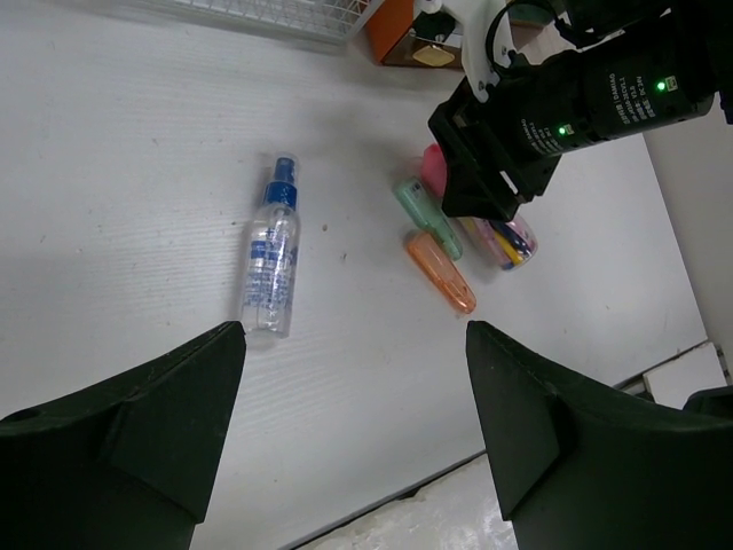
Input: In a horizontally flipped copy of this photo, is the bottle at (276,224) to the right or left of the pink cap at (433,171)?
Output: right
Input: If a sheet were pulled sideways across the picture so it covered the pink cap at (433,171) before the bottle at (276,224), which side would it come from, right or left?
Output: right
